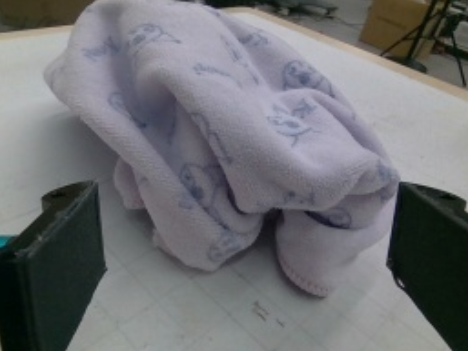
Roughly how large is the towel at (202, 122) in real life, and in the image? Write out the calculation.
Actual size ≈ 18.1 cm
Opposite edges: (87, 7), (348, 268)
Size in pixels = √((348 - 87)² + (268 - 7)²) = 369 px
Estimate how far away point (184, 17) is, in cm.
18.9
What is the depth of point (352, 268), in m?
0.199
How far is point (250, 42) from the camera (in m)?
0.209
